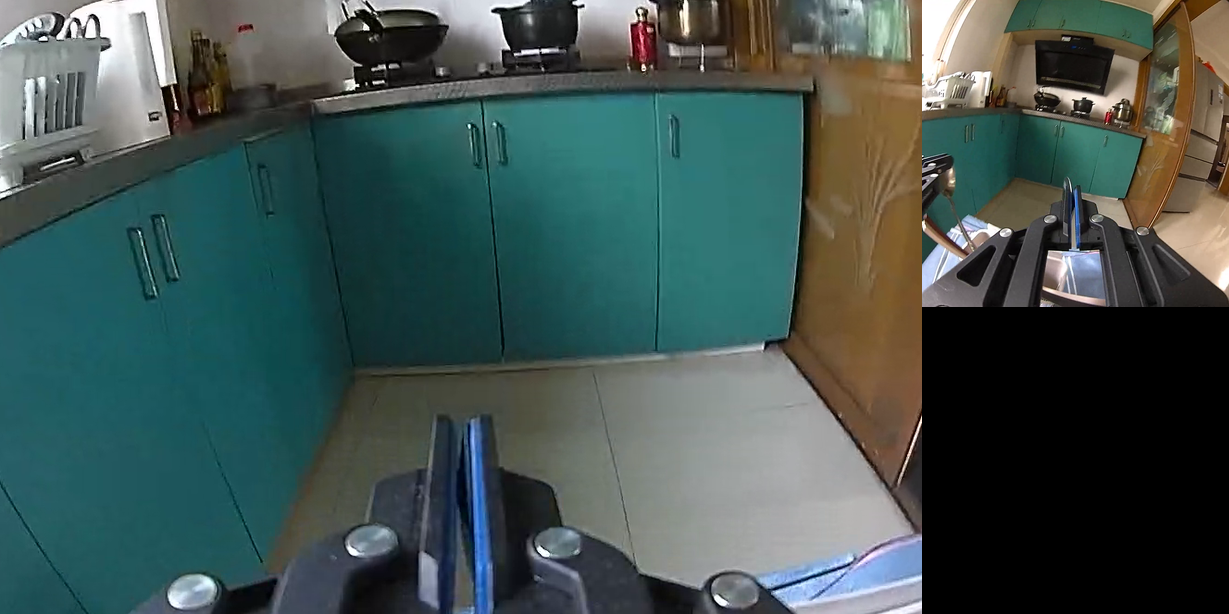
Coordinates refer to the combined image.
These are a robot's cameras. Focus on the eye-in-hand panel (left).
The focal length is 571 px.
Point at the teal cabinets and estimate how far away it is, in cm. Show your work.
Location: (553, 226)
Opposite edges: (493, 230), (659, 221)
Apparent size = sqrt((659 - 493)**2 + (230 - 221)**2) = 166 px
Real size ~ 42.5 cm
Distance from the camera = focal length * real size / apparent size = 571 * 42.5 / 166 = 146.2 cm
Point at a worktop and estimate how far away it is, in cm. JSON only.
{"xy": [109, 180], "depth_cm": 60.7}
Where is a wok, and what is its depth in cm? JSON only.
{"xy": [392, 36], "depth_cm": 139.6}
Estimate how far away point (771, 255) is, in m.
1.390
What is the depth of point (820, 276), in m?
1.297
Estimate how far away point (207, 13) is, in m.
1.667
